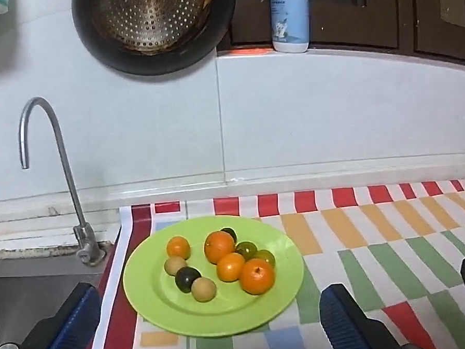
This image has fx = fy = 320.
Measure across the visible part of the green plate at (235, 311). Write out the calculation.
Physical span ≈ 21.3 cm
Edges: (123, 276), (302, 276)
Span in pixels = 302 - 123 = 179 px
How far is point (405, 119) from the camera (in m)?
0.493
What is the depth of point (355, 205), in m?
0.507
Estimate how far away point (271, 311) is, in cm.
30.9
